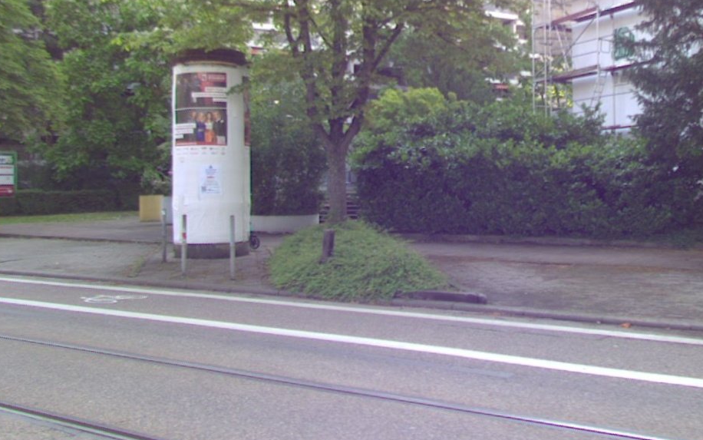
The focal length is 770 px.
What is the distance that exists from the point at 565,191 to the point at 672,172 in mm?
2308

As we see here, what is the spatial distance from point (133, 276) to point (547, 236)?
8474mm

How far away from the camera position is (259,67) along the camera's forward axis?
1550 centimetres

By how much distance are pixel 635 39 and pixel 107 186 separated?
24.8 meters

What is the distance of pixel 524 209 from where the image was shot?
16830mm

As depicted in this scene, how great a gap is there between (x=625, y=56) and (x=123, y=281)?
1840cm

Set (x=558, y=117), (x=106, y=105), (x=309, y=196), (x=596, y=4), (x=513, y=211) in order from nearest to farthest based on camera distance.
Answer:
(x=513, y=211), (x=558, y=117), (x=309, y=196), (x=596, y=4), (x=106, y=105)

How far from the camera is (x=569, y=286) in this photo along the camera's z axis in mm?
10171

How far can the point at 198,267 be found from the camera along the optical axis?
13784 millimetres

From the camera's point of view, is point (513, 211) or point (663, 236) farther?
point (513, 211)

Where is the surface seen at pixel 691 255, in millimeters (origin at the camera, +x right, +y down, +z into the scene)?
(5841, 621, 12616)

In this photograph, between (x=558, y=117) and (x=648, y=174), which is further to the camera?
(x=558, y=117)

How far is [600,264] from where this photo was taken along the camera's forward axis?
12.5 meters

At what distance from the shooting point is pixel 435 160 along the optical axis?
18.1 m

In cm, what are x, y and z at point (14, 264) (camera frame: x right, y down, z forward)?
(-640, 79, 1600)

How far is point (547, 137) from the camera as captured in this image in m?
16.8

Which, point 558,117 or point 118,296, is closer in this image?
point 118,296

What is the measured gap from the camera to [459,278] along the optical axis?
390 inches

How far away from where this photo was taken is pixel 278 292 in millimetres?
11233

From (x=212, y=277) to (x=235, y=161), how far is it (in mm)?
3410

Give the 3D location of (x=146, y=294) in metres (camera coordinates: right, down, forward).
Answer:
(-2.78, 0.98, 11.20)

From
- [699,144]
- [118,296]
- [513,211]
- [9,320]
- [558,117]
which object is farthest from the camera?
[558,117]

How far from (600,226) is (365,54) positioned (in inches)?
241
